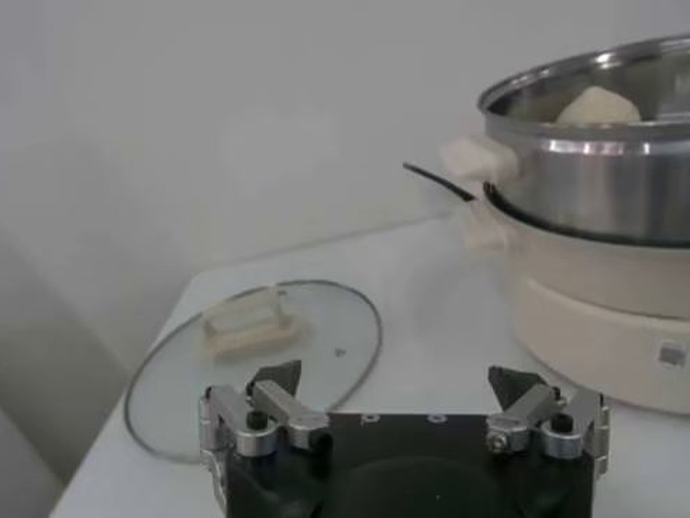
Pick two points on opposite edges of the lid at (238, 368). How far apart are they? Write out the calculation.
Real size ≈ 27.8 cm
Edges: (124, 414), (378, 314)
Apparent size = √((378 − 124)² + (414 − 314)²) = 273 px
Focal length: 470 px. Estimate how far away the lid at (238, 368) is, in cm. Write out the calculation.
Distance = focal length × real size / apparent size = 470 × 27.8 / 273 = 47.9 cm
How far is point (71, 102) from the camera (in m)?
0.60
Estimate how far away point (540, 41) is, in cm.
60.1
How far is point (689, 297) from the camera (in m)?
0.28
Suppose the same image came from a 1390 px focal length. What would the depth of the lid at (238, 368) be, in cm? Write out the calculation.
Distance = focal length × real size / apparent size = 1390 × 27.8 / 273 = 141.5 cm
